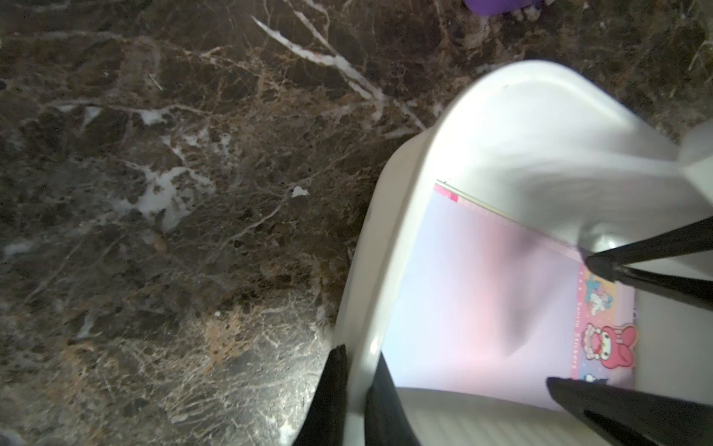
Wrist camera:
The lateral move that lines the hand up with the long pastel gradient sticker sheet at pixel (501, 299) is 4 in to the right.
